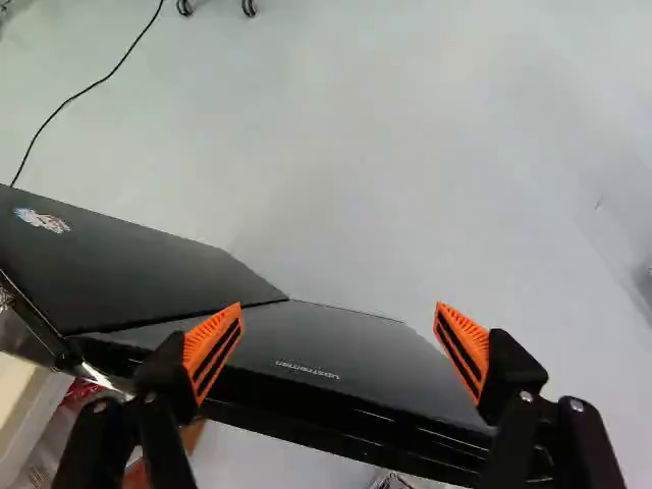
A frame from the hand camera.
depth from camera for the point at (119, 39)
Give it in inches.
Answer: Somewhere near 53.1 in.
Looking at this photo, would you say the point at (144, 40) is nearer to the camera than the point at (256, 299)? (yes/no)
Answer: No.
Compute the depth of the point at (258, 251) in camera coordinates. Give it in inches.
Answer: Around 43.0 in.
